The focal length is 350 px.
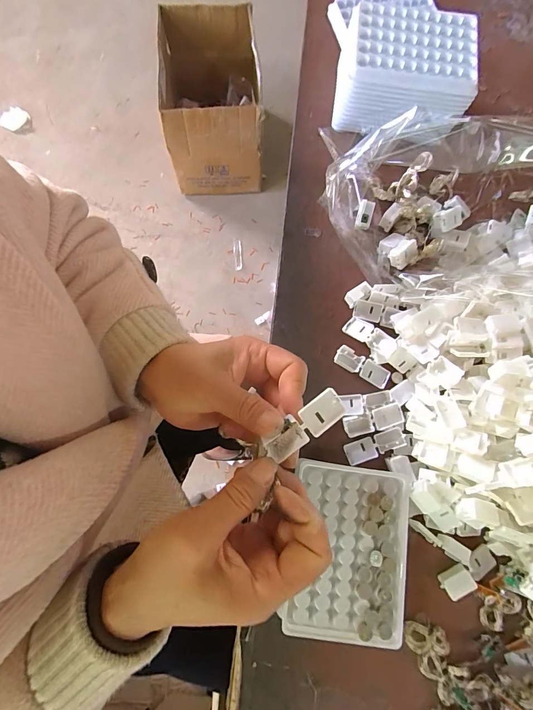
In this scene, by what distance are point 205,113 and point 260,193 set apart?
0.326 metres

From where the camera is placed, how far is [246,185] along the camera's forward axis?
1.152m

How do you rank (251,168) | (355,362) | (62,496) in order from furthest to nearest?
(251,168) → (355,362) → (62,496)

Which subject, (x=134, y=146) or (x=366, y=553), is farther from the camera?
(x=134, y=146)

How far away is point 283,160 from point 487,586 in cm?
134.9

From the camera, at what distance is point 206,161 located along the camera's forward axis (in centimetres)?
103.4

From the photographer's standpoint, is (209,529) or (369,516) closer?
(209,529)

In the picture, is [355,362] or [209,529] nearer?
[209,529]

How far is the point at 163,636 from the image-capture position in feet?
0.716

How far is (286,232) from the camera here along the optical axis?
37.9 cm

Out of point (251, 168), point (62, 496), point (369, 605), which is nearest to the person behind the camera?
point (62, 496)

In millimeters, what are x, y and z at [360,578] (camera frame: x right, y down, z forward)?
(76, 181, 281)

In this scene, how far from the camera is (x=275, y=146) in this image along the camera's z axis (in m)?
1.283

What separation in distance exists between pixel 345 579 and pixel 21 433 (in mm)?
259

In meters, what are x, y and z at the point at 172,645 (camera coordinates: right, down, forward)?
(-0.117, 0.363, 0.434)

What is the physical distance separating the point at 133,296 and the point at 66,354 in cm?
8.3

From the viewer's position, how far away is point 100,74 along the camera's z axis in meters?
1.295

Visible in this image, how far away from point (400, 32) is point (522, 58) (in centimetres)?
22.6

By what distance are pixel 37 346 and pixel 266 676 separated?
31.4 centimetres

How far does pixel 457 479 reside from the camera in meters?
0.295

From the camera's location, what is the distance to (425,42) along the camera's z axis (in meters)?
0.347

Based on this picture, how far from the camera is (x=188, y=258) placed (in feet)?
3.778

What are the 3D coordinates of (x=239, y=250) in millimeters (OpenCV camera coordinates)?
(-90, -348, 1157)
